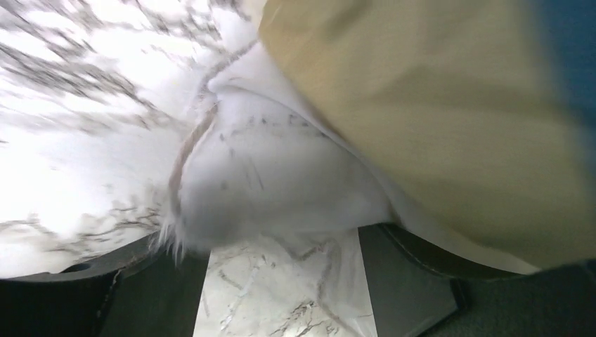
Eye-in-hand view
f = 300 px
Distance from pixel (205, 18) to the tan cloth at (435, 105) in m? Number only. Answer: 0.224
What depth would a depth sensor at the camera report for pixel (205, 18) in m? Number only. Answer: 0.255
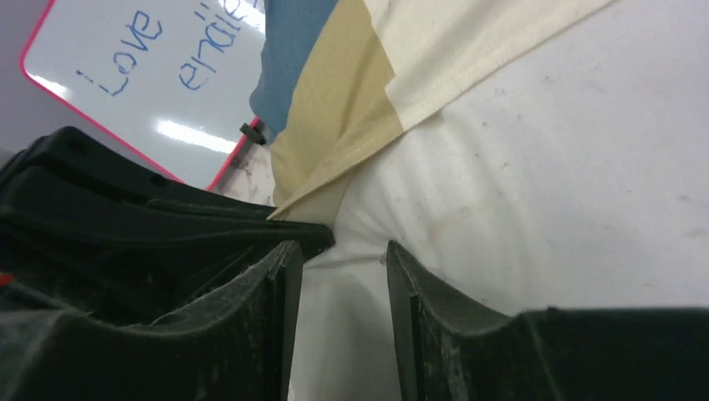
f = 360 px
Distance from the pillowcase at (335, 108) to pixel (490, 40) in m? Number only. Answer: 0.070
What depth would a depth sensor at the camera report for pixel (213, 190) in m? Number only. Answer: 0.517
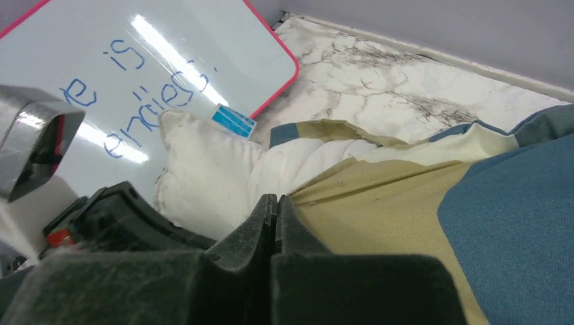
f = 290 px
Distance from pixel (220, 114) to the pillow at (202, 176) in m? Number only. Answer: 0.217
What depth would a depth sensor at the camera report for the pillow at (202, 176) in m? Number only. Answer: 0.236
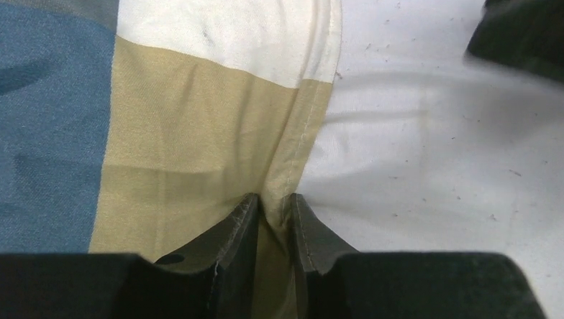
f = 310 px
Distance from the tan hem at (288, 164) to the pillow at (205, 121) in m? Number only. Answer: 0.041
What depth would a depth sensor at the camera report for the pillow at (205, 121) in m? Number only. Answer: 0.139
